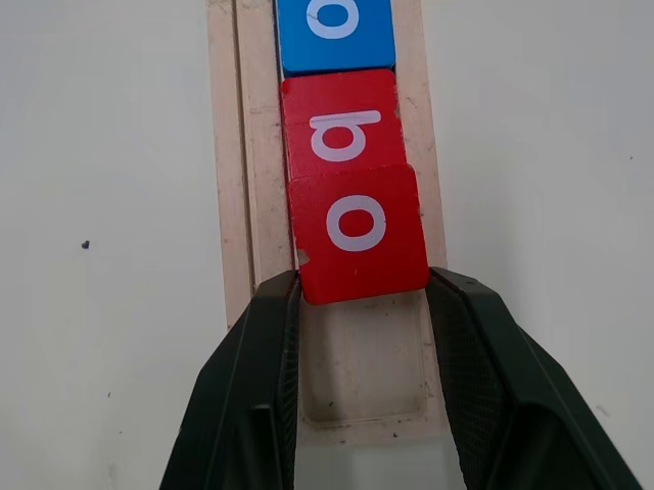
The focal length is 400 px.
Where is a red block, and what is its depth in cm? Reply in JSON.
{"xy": [341, 116], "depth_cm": 10.8}
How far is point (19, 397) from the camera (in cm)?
11.3
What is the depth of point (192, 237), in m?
0.12
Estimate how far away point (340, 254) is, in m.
0.09
